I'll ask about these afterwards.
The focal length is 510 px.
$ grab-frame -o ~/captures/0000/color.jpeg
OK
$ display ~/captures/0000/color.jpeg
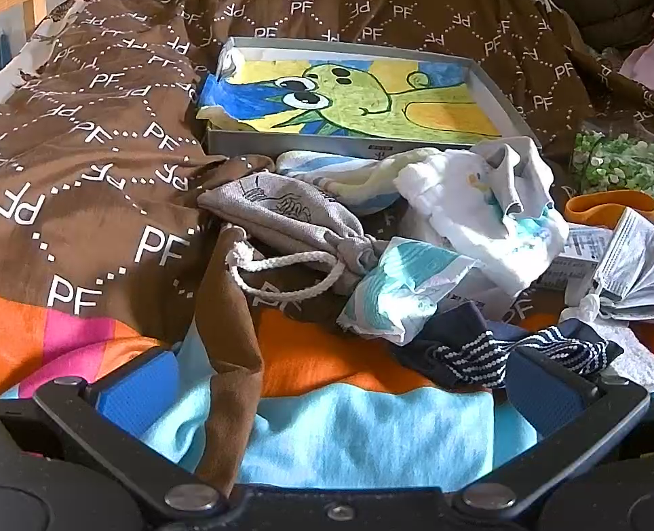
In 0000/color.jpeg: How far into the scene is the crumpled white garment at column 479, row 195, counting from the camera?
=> Around 14.3 inches.
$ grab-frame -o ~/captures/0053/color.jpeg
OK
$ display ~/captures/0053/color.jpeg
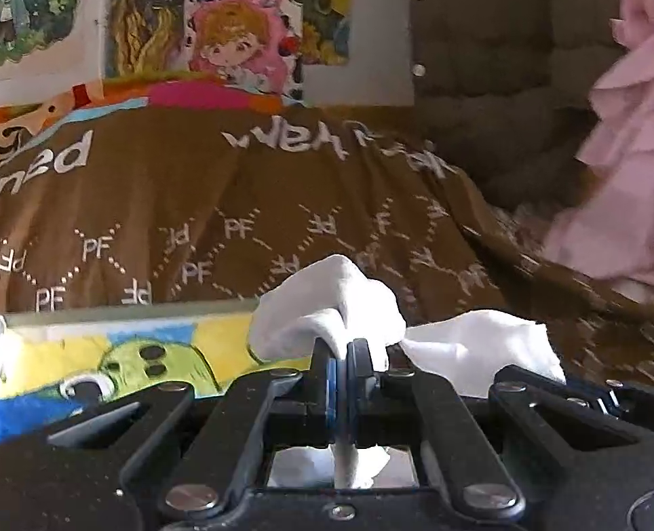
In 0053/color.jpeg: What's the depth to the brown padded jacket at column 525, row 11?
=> Maybe 26.9 inches.
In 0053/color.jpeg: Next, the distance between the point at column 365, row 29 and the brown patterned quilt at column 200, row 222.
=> They're about 28.8 inches apart.
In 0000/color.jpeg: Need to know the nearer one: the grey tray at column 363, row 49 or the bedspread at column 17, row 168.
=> The bedspread is closest.
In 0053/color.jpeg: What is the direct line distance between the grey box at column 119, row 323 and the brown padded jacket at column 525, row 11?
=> 28.3 inches
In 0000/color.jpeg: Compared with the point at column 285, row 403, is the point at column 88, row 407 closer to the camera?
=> yes
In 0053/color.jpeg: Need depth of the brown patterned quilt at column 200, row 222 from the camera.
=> 22.1 inches or so.
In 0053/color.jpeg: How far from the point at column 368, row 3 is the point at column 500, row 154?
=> Best guess: 21.3 inches.
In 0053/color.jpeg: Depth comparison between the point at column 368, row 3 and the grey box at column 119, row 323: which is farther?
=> I'd go with the point at column 368, row 3.
